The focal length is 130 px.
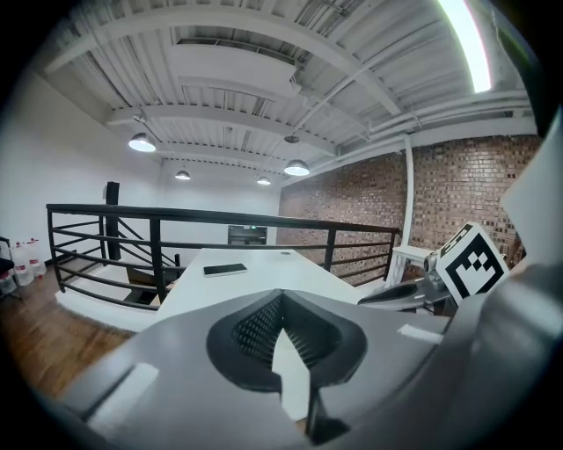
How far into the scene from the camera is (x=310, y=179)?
13.937 ft

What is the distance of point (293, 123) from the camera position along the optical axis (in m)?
2.47

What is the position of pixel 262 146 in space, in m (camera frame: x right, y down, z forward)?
(-0.556, -2.412, 3.705)

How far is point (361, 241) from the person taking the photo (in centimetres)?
247.7

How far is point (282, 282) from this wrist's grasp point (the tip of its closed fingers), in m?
0.37

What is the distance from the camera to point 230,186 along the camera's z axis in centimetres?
551.3

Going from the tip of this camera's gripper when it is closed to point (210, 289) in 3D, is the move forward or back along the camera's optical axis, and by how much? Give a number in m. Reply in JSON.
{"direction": "forward", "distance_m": 0.234}

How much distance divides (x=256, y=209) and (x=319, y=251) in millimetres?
3637

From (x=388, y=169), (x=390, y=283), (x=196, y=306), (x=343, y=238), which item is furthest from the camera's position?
(x=343, y=238)

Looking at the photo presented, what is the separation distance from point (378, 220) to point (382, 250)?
1.825ft

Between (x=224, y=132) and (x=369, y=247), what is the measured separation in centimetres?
435.3

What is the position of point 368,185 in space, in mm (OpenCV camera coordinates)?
(1781, -792, 2362)

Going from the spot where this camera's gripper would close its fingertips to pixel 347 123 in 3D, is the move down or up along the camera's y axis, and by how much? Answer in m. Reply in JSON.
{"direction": "up", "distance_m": 1.859}

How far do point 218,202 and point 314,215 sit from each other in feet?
13.29

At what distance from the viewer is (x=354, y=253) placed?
8.447 ft

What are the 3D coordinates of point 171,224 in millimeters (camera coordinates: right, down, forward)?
(-4278, -3, 4367)

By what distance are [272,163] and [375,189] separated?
3.61 m

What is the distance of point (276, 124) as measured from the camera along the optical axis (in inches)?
96.05

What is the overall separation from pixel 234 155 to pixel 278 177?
2671 millimetres

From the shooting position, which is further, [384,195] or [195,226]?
[195,226]

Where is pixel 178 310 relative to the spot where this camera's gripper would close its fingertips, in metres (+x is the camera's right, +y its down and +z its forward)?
(-0.244, 0.146, 0.118)

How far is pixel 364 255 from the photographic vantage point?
236.9cm

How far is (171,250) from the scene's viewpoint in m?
4.35

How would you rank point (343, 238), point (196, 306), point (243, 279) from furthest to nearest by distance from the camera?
point (343, 238) > point (243, 279) > point (196, 306)

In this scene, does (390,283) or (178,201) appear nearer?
(390,283)

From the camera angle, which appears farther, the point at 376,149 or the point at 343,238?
the point at 343,238

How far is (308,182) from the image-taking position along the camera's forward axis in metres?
4.38
